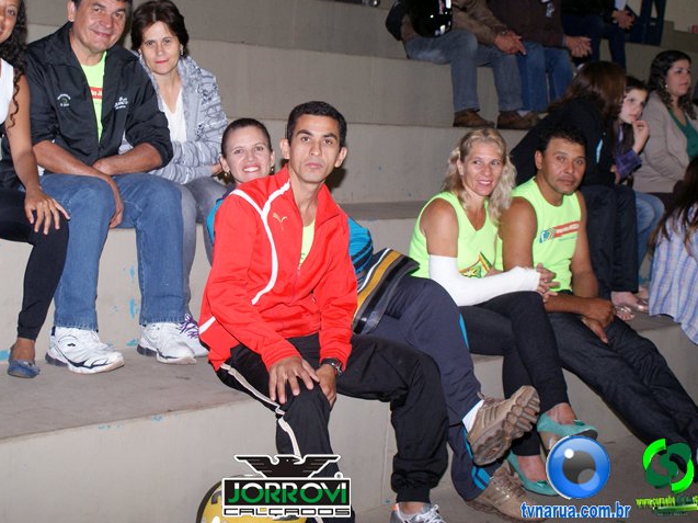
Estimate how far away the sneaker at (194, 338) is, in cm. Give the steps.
Opposite edges: (186, 313), (202, 357)
Actual size across the view ≈ 15.9 cm
Size in pixels = √((202 - 186)² + (357 - 313)²) = 47 px
Focal length ≈ 1080 px
Distance from the camera = focal length · actual size / size in pixels = 1080 · 15.9 / 47 = 365.4 cm
